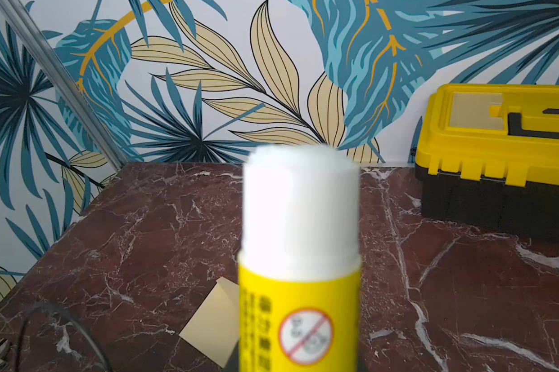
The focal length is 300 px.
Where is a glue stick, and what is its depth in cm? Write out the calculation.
Pixel: (304, 366)
Endpoints: (240, 297), (358, 297)
Apparent span = 358 - 240 = 118 px
True span ~ 2.1 cm
Depth = focal length * true span / apparent span = 300 * 2.1 / 118 = 5.3 cm
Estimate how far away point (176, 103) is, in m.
0.753
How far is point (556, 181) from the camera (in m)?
0.390
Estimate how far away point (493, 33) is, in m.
0.502
